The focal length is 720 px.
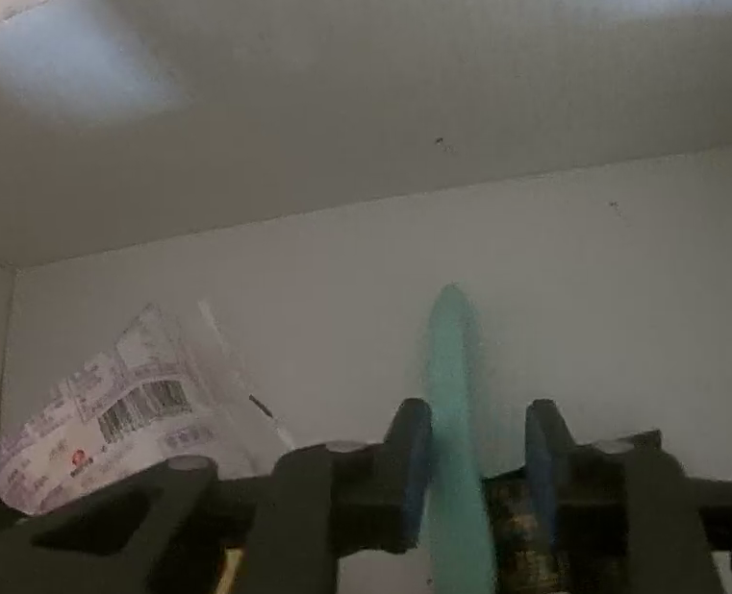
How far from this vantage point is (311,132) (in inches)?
7.48

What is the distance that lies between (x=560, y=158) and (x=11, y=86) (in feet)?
0.511

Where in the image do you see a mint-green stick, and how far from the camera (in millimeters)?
[453,439], 169 millimeters

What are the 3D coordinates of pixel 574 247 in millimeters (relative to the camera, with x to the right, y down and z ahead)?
(60, -14, 200)

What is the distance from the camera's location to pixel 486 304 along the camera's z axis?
203 mm

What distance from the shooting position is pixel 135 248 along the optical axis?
0.804 feet

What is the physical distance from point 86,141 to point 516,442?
14.5 cm

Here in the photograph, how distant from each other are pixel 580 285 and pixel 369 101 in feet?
0.256

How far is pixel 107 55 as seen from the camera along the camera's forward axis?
15.8 cm

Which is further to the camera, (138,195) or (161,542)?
(138,195)

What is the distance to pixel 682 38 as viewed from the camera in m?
0.153

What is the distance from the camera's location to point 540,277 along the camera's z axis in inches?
7.90

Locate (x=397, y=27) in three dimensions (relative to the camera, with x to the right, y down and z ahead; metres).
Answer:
(0.006, -0.061, 0.154)

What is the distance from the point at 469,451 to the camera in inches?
6.57

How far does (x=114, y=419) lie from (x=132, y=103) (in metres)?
0.082

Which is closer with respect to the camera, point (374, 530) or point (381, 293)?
point (374, 530)

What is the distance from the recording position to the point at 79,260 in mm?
251

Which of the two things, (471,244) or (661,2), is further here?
(471,244)

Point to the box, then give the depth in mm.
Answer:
(323, 132), 190 mm
